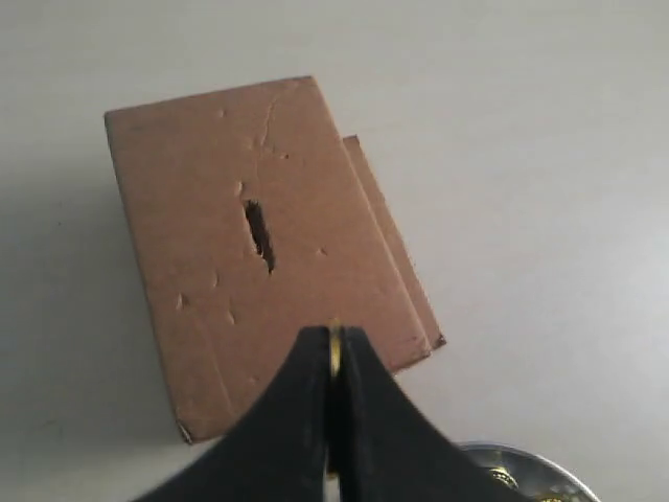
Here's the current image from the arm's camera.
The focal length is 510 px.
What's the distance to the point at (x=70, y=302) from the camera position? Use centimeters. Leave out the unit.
35.9

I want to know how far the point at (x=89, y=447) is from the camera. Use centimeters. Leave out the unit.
32.5

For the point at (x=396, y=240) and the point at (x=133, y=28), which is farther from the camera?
point at (x=133, y=28)

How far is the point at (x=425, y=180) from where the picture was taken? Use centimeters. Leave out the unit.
44.1

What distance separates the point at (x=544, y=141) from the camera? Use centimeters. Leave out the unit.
47.5

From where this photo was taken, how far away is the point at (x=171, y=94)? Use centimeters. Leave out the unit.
44.1

